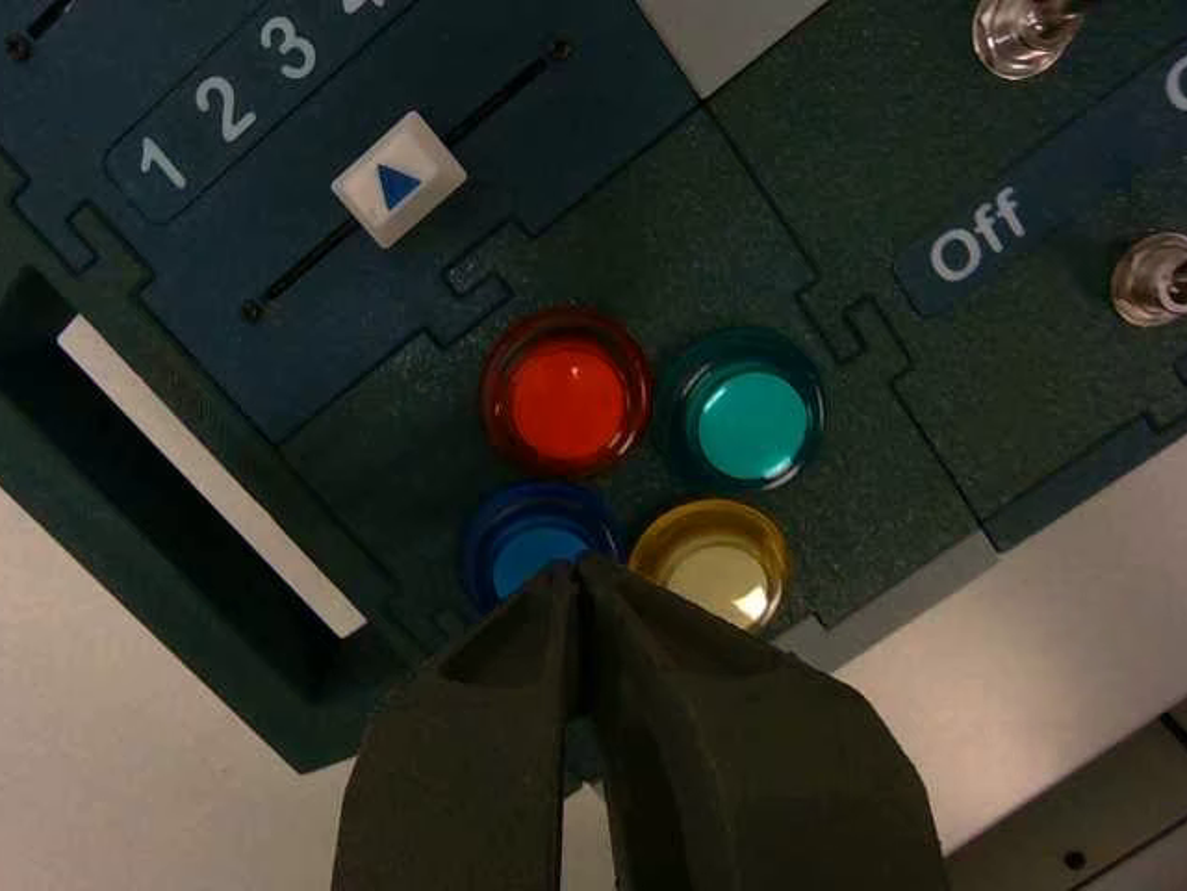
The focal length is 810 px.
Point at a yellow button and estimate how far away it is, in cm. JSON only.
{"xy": [711, 563], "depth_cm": 15.0}
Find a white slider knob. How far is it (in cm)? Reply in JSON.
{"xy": [397, 180], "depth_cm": 12.3}
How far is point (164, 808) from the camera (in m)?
0.27
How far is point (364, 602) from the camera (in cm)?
16.0
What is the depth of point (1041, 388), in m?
0.15
